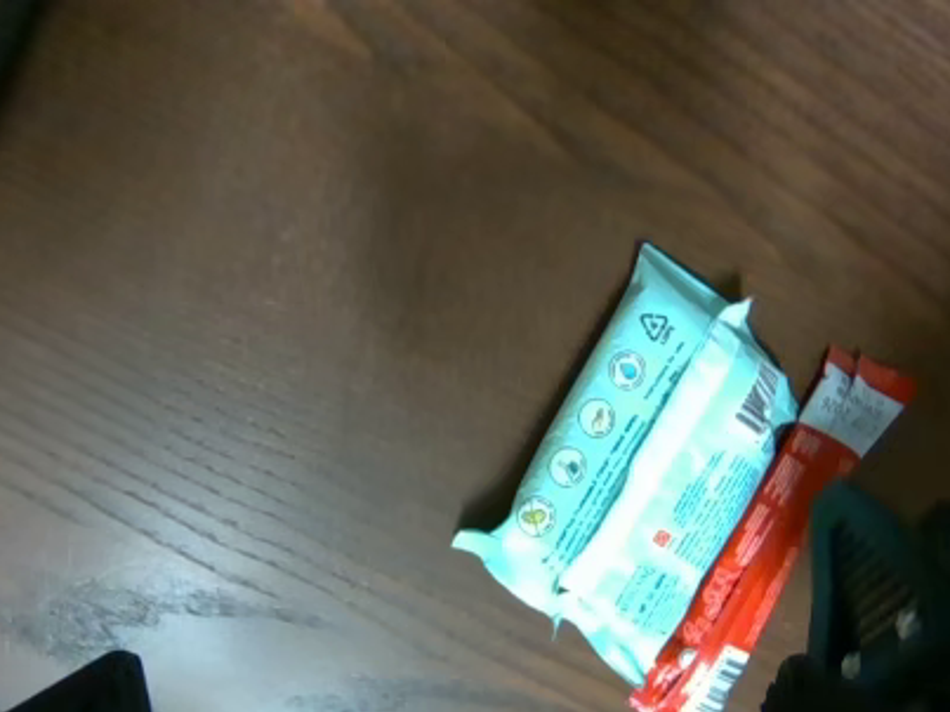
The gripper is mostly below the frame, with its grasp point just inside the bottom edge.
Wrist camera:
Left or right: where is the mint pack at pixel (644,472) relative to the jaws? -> Right.
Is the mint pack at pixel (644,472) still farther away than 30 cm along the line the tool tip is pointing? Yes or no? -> No.
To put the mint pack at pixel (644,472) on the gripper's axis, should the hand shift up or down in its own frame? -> Down.
